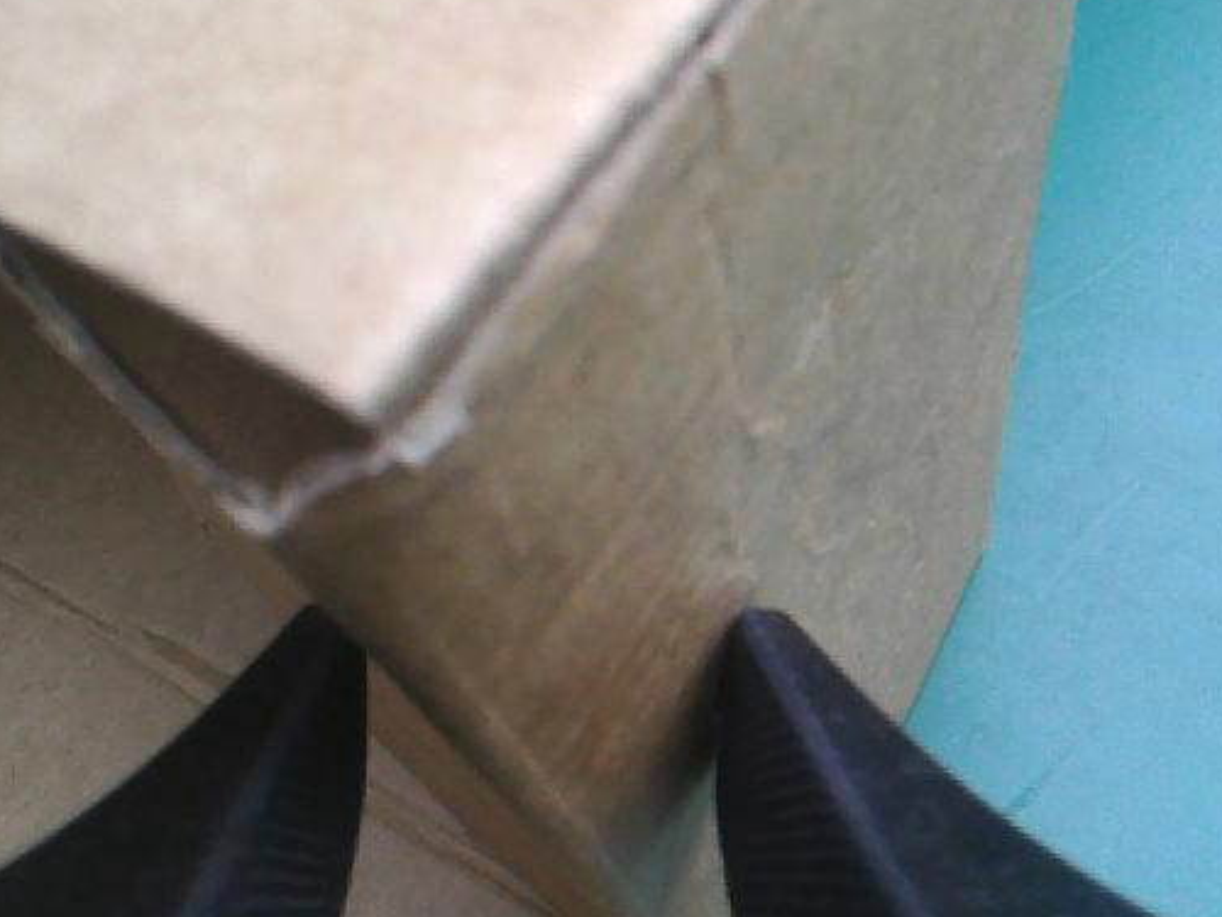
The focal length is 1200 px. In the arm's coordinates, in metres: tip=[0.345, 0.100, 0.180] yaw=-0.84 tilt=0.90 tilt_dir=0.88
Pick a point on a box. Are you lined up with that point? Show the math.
Box: pixel (536, 223)
Spot straight below the gripper: (543, 693)
Offset right in the image ≈ 0.011 m
Offset up in the image ≈ 0.005 m
Image right, in the arm's axes = (cos(yaw), sin(yaw)) = (cos(-0.84), sin(-0.84)) = (0.667, -0.745)
Image up, in the arm's axes = (-sin(yaw), cos(yaw)) = (0.745, 0.667)
Move = offset right × image right + offset up × image up = 0.011 × (0.667, -0.745) + 0.005 × (0.745, 0.667) = (0.011, -0.005) m
Goal = tip + move = (0.345, 0.100) + (0.011, -0.005) = (0.356, 0.095) m
Distance to move = √(0.011² + (-0.005)²) = 0.012 m
Lined up (within 0.02 m)? 0.012 < 0.02, so yes
